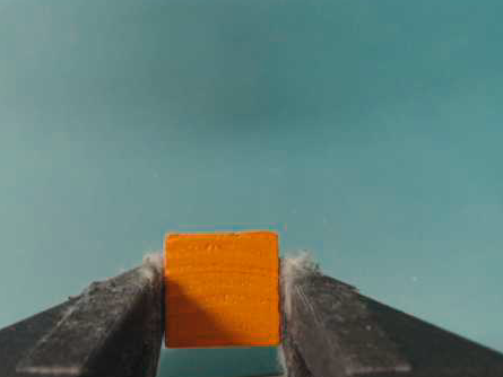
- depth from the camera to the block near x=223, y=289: 0.14 metres
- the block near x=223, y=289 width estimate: 0.02 metres
